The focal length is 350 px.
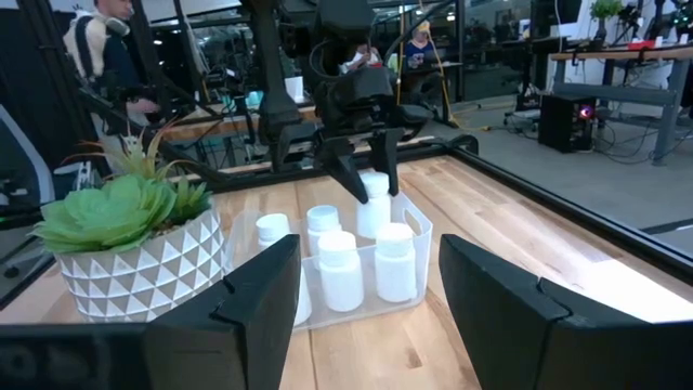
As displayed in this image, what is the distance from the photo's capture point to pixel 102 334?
0.115ft

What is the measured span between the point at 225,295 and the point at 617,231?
495mm

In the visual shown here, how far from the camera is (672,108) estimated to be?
262.7 centimetres

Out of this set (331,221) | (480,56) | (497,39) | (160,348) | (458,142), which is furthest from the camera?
(480,56)

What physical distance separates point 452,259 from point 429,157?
739mm

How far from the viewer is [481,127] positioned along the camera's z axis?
4.30 m

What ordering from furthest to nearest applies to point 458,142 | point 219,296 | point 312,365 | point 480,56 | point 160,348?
point 480,56 → point 458,142 → point 312,365 → point 219,296 → point 160,348

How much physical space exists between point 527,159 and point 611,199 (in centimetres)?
89.2

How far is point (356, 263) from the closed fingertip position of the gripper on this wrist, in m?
0.21

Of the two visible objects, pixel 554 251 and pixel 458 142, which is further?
pixel 458 142

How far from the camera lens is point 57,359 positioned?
3.5 cm

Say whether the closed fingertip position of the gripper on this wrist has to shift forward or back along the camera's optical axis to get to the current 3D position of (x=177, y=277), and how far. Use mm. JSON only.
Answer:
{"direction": "forward", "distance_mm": 179}

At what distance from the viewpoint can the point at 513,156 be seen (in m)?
3.31

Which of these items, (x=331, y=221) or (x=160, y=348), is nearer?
(x=160, y=348)

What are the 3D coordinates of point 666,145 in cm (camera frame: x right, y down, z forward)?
(251.4, -37.8, 272.7)

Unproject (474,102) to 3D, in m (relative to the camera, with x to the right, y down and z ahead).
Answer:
(1.804, -1.277, 4.889)

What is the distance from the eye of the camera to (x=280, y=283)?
83 mm

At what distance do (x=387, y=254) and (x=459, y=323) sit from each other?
22.4 cm

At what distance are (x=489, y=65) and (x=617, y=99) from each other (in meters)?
1.92

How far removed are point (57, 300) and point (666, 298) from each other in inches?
26.43

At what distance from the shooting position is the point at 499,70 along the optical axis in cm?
466.5

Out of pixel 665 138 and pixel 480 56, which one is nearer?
pixel 665 138

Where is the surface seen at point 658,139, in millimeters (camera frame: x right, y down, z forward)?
(2480, -434, 2754)

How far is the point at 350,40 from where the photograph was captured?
36.7 centimetres

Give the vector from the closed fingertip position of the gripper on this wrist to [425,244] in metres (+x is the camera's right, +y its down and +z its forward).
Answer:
(0.062, 0.027, 0.213)

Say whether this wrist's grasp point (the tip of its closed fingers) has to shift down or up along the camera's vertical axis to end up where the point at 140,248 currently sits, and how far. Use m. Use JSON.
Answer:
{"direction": "down", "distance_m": 0.023}

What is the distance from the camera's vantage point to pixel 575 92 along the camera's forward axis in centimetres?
325.2
